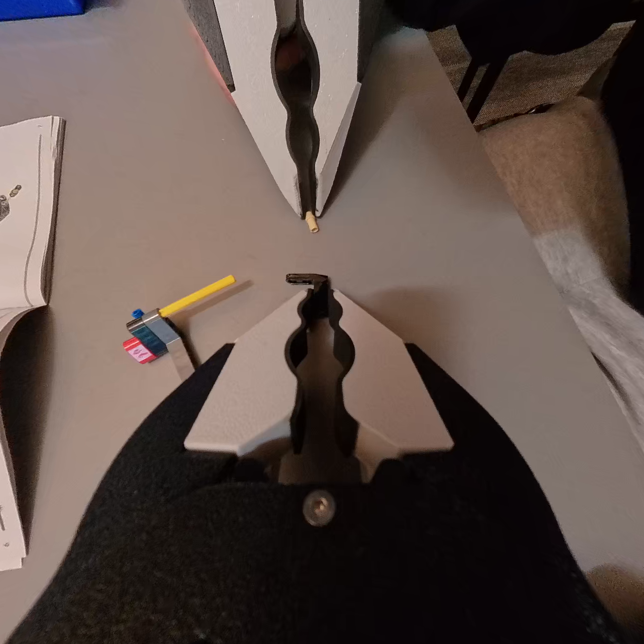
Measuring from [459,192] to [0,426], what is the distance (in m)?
0.270

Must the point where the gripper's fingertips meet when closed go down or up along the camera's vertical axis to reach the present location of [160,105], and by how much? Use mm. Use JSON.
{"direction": "up", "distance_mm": 138}

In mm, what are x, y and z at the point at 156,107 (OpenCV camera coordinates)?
(-117, -151, 190)

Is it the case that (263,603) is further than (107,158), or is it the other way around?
(107,158)

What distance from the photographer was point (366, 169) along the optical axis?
0.175 meters

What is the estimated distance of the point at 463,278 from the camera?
0.511 feet

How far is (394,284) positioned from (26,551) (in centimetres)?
22.0

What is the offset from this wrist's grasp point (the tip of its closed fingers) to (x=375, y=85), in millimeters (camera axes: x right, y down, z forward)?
(38, -154, 40)

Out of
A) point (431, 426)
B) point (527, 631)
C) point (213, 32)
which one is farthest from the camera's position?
point (213, 32)

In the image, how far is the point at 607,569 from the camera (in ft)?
0.394

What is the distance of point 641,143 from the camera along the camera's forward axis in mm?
213

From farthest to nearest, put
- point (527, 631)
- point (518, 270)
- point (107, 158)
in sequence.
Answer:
point (107, 158) → point (518, 270) → point (527, 631)

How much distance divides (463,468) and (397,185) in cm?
16.4

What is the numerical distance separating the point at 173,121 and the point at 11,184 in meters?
0.109

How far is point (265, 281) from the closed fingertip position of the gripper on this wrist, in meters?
0.034

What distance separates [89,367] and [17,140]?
0.556 feet

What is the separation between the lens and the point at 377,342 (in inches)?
3.85

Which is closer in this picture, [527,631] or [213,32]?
[527,631]

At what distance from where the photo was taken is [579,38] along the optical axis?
0.224 meters

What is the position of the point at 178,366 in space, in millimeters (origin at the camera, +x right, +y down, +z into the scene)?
(-73, 23, 138)

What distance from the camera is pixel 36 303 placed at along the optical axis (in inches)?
6.02

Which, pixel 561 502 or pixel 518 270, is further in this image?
pixel 518 270

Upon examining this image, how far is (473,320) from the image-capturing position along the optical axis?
5.88 inches

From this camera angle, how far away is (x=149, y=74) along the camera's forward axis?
0.649 ft

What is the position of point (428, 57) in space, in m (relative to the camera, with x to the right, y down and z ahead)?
(0.078, -0.194, 0.198)

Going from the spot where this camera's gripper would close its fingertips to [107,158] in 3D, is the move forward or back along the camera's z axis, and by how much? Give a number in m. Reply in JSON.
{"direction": "forward", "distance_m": 0.027}

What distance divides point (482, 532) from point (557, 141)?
1.171 ft
